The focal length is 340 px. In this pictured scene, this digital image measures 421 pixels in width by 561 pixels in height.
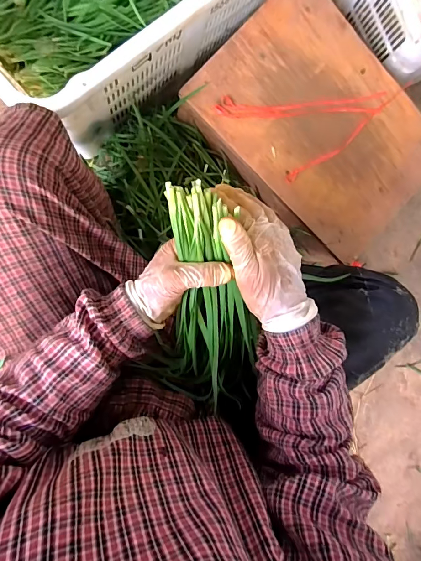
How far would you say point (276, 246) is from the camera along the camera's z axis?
357 millimetres

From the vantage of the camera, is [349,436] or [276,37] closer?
[349,436]

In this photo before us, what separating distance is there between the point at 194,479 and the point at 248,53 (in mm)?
649

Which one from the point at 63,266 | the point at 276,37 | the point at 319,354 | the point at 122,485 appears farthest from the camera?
the point at 276,37

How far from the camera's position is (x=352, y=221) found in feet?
2.158

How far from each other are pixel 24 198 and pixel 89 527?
12.15 inches

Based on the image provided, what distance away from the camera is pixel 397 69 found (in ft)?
2.220

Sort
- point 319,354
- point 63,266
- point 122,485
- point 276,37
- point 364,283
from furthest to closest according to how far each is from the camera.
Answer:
point 276,37 → point 364,283 → point 63,266 → point 319,354 → point 122,485

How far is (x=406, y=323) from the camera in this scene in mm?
463

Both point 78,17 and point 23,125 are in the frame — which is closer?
point 23,125

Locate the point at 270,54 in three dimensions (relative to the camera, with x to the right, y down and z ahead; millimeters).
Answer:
(106, -402, 606)

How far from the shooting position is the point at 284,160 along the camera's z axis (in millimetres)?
623

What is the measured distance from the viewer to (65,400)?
0.348m

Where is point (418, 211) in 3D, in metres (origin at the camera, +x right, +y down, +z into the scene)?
(0.588, -0.196, 0.968)

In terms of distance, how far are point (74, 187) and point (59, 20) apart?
427 mm

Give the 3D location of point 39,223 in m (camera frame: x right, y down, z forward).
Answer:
(-0.187, -0.063, 0.374)

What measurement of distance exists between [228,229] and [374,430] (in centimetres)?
91.5

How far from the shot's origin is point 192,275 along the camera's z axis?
1.133ft

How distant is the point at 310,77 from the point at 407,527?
3.964 feet

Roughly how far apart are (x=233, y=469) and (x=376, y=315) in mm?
273

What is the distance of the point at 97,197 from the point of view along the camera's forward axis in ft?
1.610

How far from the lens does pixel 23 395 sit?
33.1 centimetres

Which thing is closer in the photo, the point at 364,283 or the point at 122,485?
the point at 122,485
